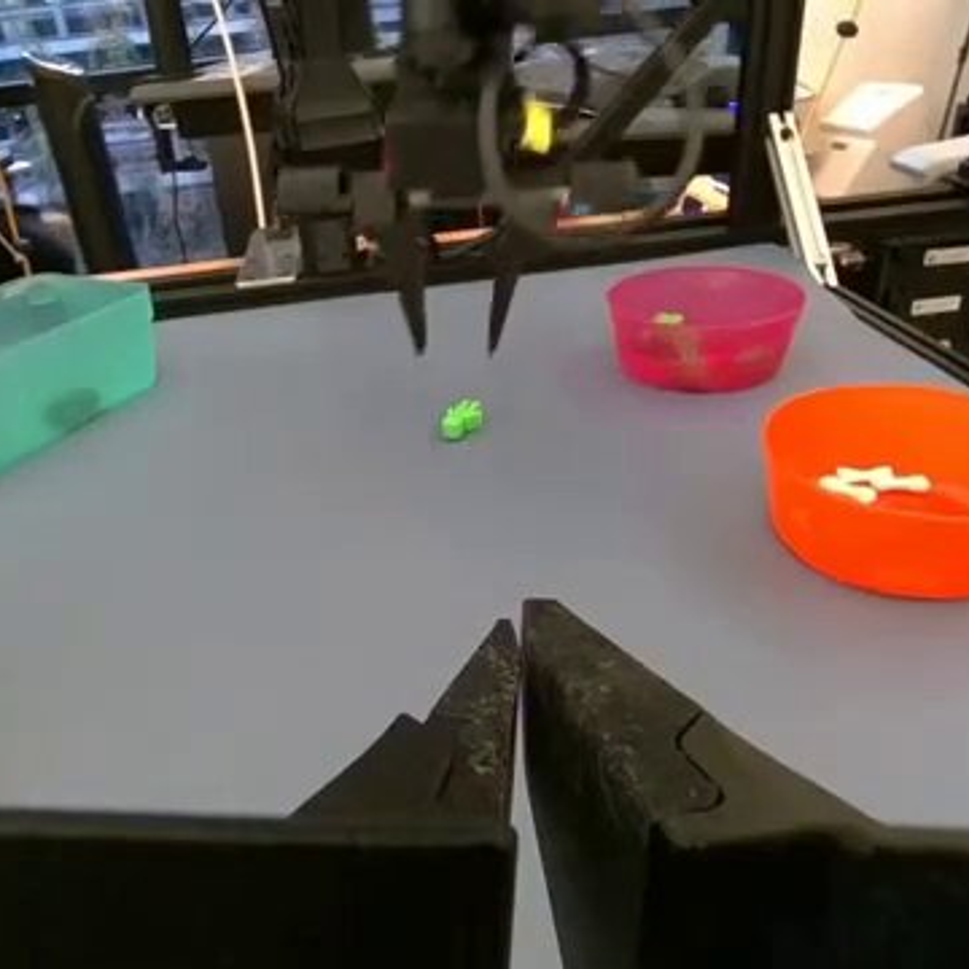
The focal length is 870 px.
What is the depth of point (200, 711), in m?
0.326
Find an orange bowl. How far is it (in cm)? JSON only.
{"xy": [940, 542], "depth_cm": 32.0}
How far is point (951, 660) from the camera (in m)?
0.313
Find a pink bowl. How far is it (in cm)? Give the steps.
Location: (685, 337)
Opposite edges: (615, 328), (792, 328)
Size in the image = 792 - 615 = 177 px
Physical size ≈ 10.1 cm
Depth = focal length · physical size / size in the image = 870 · 10.1 / 177 = 49.6 cm
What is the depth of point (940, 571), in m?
0.329
